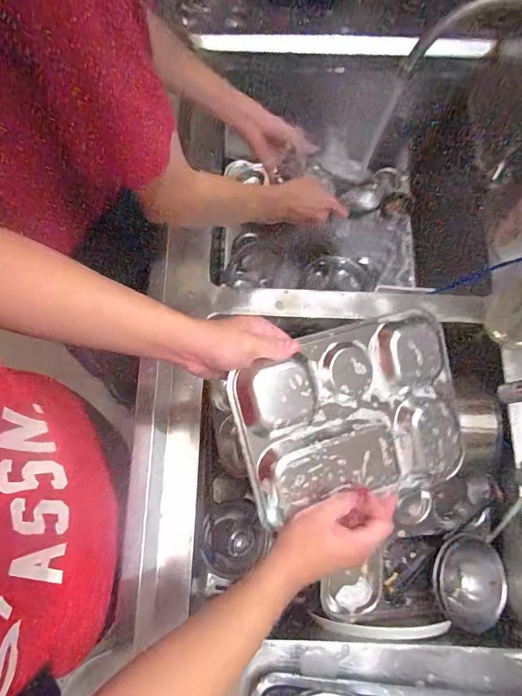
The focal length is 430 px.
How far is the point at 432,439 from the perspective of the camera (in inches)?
21.16

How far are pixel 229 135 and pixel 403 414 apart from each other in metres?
0.576

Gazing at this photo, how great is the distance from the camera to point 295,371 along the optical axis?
0.480m

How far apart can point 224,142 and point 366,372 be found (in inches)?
20.93

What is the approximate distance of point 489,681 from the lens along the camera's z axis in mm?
549

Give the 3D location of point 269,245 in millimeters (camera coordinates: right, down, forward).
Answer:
(15, -238, 1078)

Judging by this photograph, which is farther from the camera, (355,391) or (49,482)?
(355,391)

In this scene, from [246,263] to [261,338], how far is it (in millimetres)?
619

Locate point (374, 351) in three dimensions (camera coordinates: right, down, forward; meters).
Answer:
(0.139, 0.010, 0.545)

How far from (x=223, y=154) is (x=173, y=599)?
768 millimetres

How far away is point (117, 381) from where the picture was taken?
0.684 meters

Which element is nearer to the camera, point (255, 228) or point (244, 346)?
point (244, 346)

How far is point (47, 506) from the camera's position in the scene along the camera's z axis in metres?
0.304

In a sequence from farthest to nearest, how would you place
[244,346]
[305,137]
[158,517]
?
[305,137] > [158,517] > [244,346]

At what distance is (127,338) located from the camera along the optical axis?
463 mm

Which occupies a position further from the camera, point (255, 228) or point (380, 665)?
point (255, 228)

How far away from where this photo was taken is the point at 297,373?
480mm

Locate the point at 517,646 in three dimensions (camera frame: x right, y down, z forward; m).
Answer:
(0.361, 0.423, 0.577)

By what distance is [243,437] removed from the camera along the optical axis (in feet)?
1.559

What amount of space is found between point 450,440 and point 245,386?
276 mm

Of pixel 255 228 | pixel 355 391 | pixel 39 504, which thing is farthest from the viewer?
pixel 255 228

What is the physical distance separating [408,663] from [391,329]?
1.525 feet

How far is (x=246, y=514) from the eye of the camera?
0.799 meters
